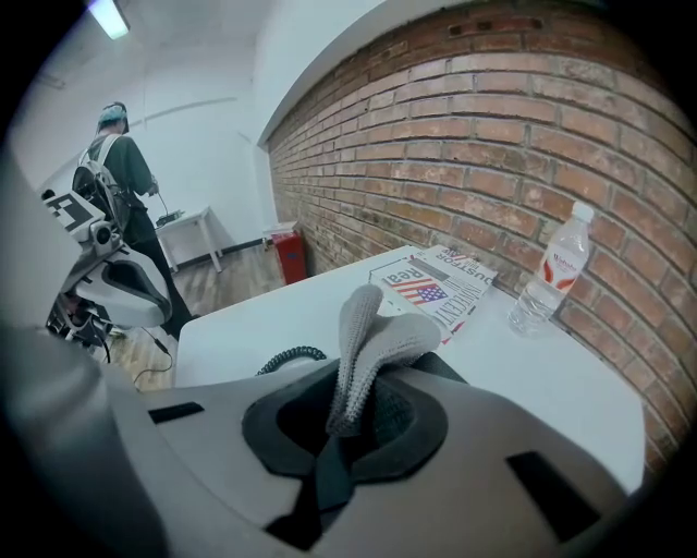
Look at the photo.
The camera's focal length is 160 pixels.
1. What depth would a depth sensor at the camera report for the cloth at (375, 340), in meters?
0.095 metres
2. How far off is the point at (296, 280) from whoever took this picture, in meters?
1.382 metres
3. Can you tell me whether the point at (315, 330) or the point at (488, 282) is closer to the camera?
The point at (315, 330)
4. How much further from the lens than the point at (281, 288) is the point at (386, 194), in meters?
0.201 metres
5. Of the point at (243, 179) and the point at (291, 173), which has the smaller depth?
The point at (291, 173)
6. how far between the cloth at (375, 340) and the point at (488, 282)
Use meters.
0.313 metres
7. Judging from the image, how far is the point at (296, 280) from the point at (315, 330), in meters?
1.221 metres
